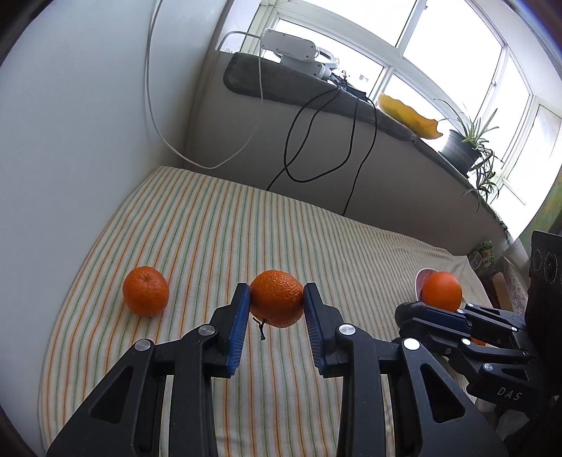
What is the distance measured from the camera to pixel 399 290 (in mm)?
272

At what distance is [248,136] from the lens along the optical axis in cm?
38.7

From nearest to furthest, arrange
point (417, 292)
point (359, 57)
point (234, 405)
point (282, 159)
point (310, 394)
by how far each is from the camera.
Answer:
1. point (234, 405)
2. point (310, 394)
3. point (417, 292)
4. point (282, 159)
5. point (359, 57)

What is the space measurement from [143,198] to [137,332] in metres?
0.163

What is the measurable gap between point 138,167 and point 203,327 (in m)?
0.240

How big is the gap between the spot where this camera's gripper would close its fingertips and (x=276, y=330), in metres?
0.066

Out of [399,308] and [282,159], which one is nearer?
[399,308]

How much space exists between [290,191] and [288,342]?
13.74 inches

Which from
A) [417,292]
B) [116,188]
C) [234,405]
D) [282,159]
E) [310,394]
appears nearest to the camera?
[234,405]

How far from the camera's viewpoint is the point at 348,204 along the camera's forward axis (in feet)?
1.687

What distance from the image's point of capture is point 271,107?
35.7cm

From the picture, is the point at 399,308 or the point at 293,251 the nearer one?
the point at 399,308

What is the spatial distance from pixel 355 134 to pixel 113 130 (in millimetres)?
414

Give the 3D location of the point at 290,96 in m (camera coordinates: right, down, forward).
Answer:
(0.026, -0.258, 0.346)

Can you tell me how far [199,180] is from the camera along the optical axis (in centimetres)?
28.3

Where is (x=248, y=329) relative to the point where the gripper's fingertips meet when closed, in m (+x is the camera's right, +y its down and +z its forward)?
(-0.023, 0.044, 0.034)

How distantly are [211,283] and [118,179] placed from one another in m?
0.153

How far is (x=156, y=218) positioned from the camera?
0.695 ft

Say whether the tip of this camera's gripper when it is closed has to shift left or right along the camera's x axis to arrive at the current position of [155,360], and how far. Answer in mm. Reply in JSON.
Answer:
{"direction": "left", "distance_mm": 46}

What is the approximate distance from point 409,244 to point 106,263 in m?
0.490

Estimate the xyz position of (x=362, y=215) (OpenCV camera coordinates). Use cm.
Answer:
(22.8, -4.9, 53.9)

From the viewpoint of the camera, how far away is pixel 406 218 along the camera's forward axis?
0.549 metres

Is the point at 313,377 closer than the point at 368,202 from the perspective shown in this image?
Yes

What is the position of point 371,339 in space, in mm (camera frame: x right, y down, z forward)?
(37, 41, 71)

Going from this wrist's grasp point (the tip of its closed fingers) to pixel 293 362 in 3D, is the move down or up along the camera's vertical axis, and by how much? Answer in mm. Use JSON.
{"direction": "down", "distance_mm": 72}

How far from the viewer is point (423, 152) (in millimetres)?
416

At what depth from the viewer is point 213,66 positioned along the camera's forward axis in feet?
0.988
